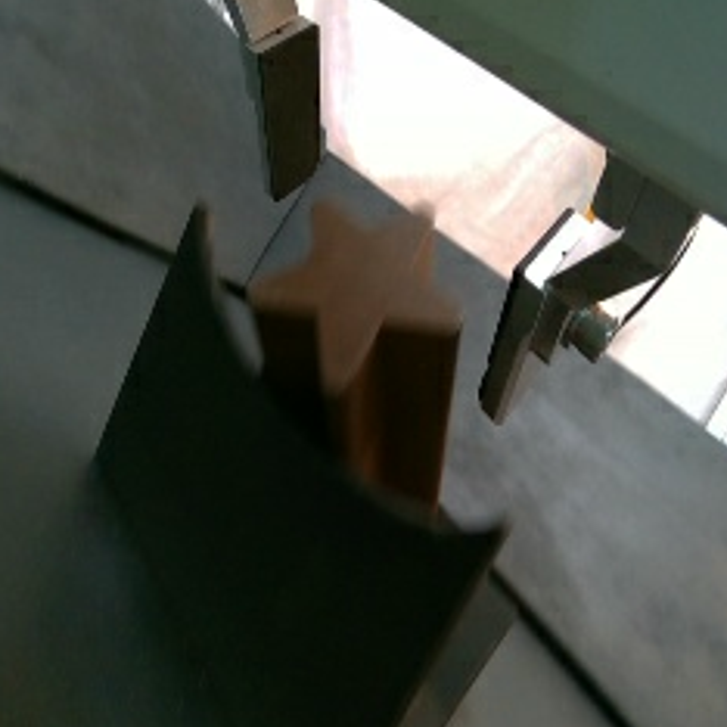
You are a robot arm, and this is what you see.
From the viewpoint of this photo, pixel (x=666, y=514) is 334 millimetres away.
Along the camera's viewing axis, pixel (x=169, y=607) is 138 millimetres out.
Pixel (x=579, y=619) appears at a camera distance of 295 millimetres.
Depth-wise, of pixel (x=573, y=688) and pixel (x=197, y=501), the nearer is pixel (x=197, y=501).
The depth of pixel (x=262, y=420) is 128 millimetres.
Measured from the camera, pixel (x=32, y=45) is 311 millimetres away.
